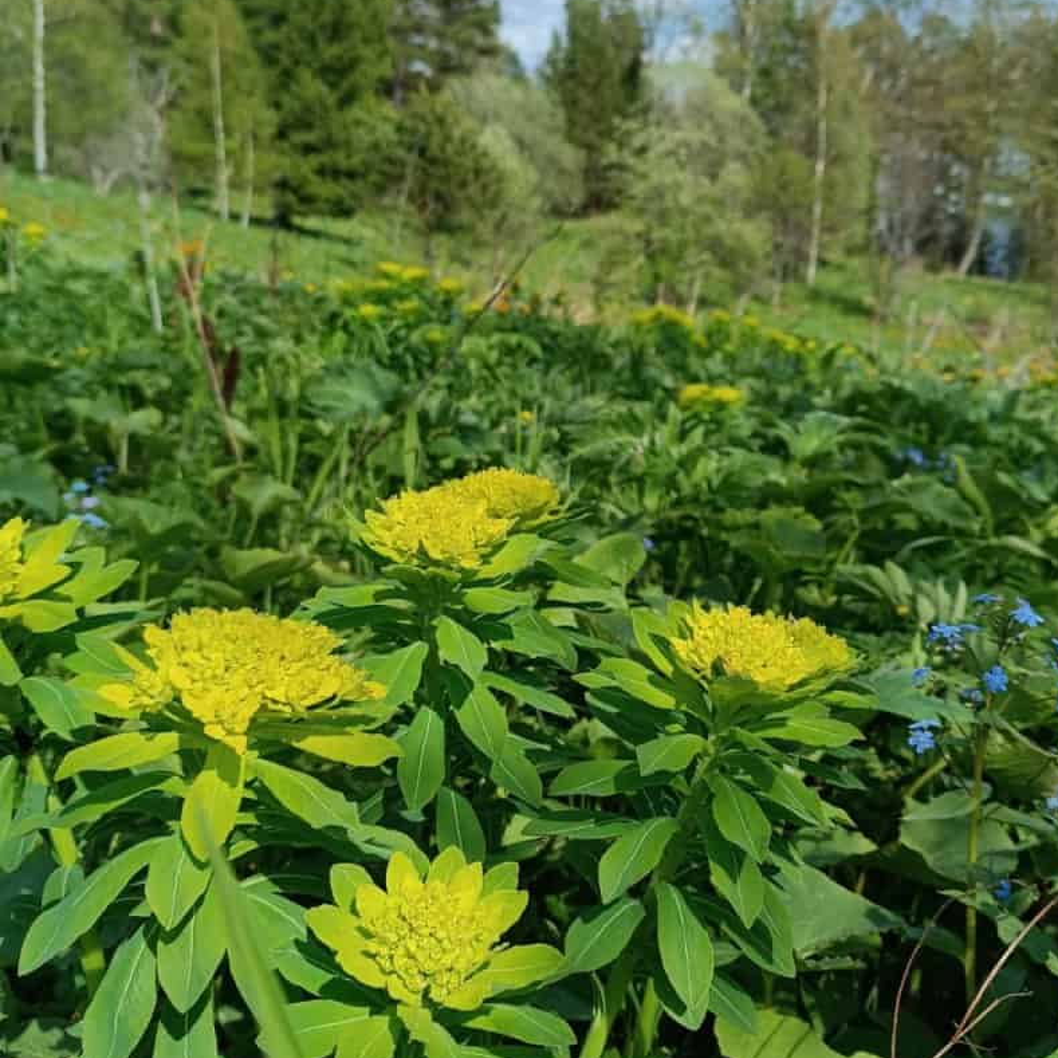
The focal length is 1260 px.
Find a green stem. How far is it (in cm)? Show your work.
Position in the image: (975, 858)
Opposite edges: (968, 995), (982, 735)
Size in the image = √((982 - 968)² + (995 - 735)²) = 260 px
Physical size ≈ 11.2 cm
Depth = focal length · physical size / size in the image = 1260 · 11.2 / 260 = 54.3 cm
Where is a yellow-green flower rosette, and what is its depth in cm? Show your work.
Position in the image: (231, 706)
Opposite edges: (66, 756), (378, 685)
Size in the image = √((378 - 66)² + (756 - 685)²) = 320 px
Physical size ≈ 9.9 cm
Depth = focal length · physical size / size in the image = 1260 · 9.9 / 320 = 39.0 cm
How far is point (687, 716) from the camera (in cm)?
44.8
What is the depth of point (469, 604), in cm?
45.1
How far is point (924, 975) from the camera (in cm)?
62.1
